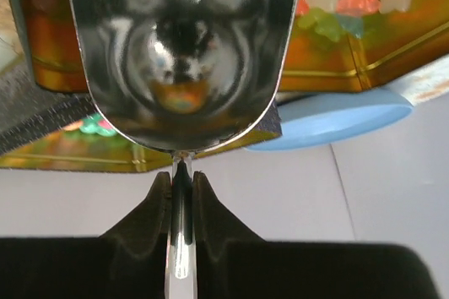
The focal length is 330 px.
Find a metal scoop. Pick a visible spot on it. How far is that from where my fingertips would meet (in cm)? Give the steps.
Where the fingertips would meet: pixel (184, 179), depth ≈ 14.9 cm
Metal scoop: pixel (183, 31), depth ≈ 10.1 cm
Forward = object depth − fingertip depth = 10.1 − 14.9 = -4.8 cm
Right of the fingertips ≈ 0.0 cm
Down from the fingertips ≈ -5.1 cm
Total distance = √(forward² + right² + down²) = √((-4.8)² + 0.0² + (-5.1)²) = 7.0 cm
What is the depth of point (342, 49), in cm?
18.0
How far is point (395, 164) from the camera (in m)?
0.539
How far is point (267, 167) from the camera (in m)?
0.631
